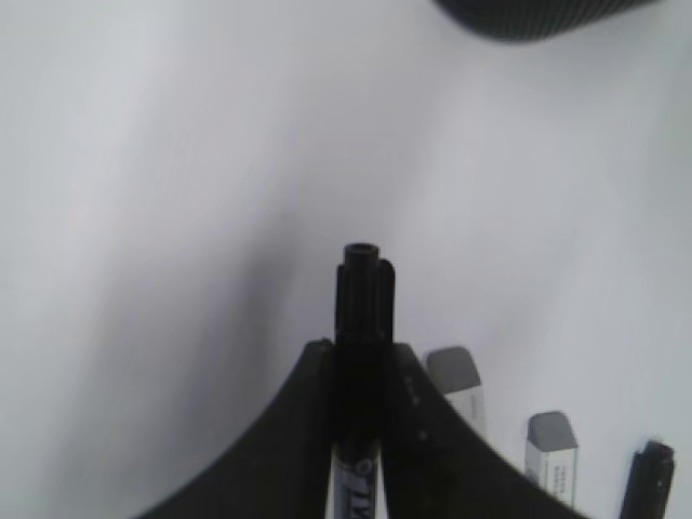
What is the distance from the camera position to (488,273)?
181mm

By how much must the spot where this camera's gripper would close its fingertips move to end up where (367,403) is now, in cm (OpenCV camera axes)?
(0.2, 0.3, -0.7)

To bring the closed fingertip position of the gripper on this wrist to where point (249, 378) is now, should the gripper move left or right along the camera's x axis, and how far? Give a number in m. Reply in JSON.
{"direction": "left", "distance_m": 0.033}

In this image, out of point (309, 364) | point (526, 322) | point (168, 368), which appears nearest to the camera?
point (309, 364)

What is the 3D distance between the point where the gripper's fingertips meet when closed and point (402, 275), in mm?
59

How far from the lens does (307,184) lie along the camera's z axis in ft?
0.523

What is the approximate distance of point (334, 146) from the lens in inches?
6.27

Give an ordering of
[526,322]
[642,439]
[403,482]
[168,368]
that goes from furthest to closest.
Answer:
[642,439] → [526,322] → [168,368] → [403,482]

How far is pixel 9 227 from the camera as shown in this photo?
142 millimetres

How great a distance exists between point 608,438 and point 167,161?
7.48 inches

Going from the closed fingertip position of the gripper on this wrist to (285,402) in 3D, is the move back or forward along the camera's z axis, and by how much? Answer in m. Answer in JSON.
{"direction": "back", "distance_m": 0.030}

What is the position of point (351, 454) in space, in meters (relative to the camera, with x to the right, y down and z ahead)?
(0.001, 0.047, 0.117)

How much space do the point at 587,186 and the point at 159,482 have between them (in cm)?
17.0

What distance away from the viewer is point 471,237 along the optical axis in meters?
0.177

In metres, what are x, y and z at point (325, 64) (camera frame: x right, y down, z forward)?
(-0.006, -0.051, 0.154)

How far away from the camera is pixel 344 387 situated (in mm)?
113

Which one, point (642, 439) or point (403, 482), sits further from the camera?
point (642, 439)

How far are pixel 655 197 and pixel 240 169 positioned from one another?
147 mm

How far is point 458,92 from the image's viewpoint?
0.544ft

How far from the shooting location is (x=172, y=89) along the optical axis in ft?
0.475

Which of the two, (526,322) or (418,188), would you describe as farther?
(526,322)

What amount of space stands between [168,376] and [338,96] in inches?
3.85

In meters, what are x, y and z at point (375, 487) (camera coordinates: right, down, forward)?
(0.007, 0.056, 0.121)

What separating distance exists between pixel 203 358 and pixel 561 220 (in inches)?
5.01

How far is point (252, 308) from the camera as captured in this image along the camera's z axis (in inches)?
6.41

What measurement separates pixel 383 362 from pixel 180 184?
8.0 centimetres

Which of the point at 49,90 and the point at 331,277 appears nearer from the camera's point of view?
the point at 49,90
